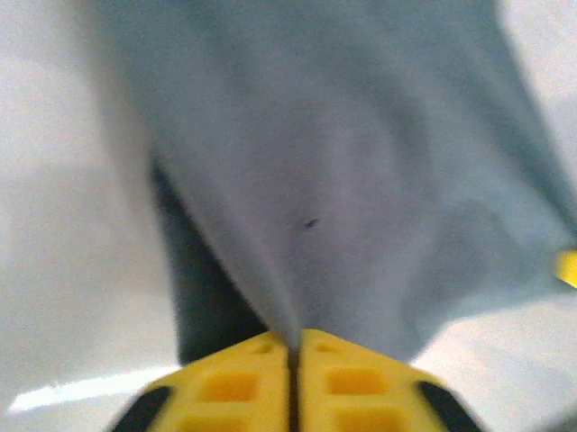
Prompt: please estimate depth for the point at (479,160)
(Unit: centimeters) Leave out the unit.
Response: 18

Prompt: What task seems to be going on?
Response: Handling fabric, perhaps folding it.

Prompt: What's the z-distance of the spot @ (361,181) from the camera, in centimeters? Leave out the unit.
Response: 15

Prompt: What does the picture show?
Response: A blurry close-up shows yellow gripper fingers at a piece of bluish-grey fabric on a shiny white surface, with another bit of yellow at the right edge.

Prompt: What depth does the camera see the point at (355,202) at, in centimeters? Leave out the unit.
Response: 15

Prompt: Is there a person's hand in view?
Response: No, none is visible.

